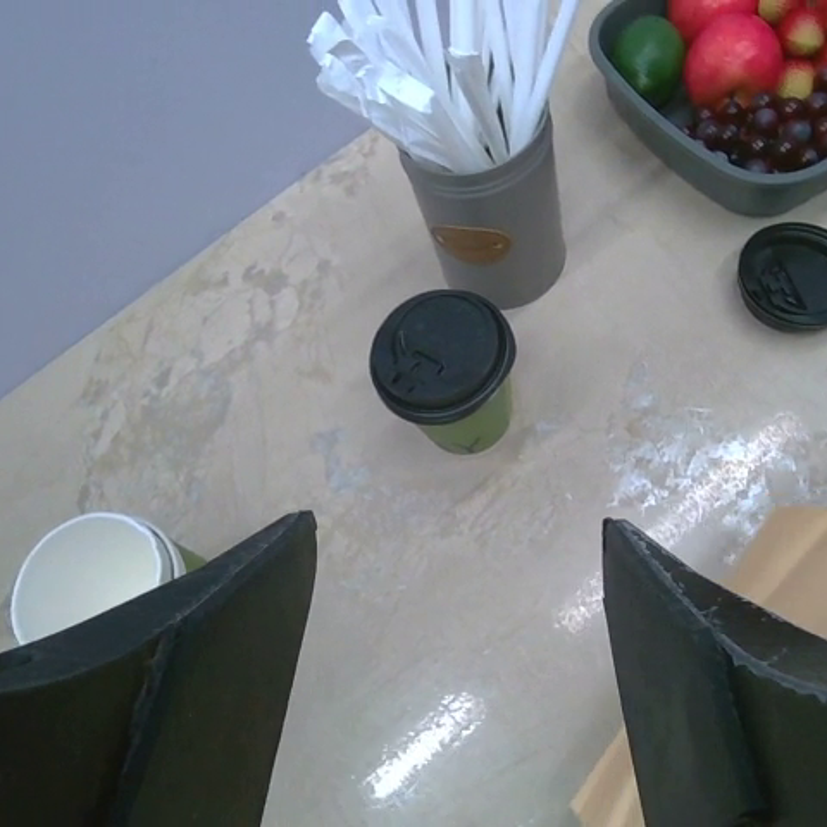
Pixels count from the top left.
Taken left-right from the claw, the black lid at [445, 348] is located 1.9 centimeters left.
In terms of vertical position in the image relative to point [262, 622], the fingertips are further up.
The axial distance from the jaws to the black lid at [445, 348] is 22.2 centimeters.
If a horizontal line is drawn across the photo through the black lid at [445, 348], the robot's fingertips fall below it.
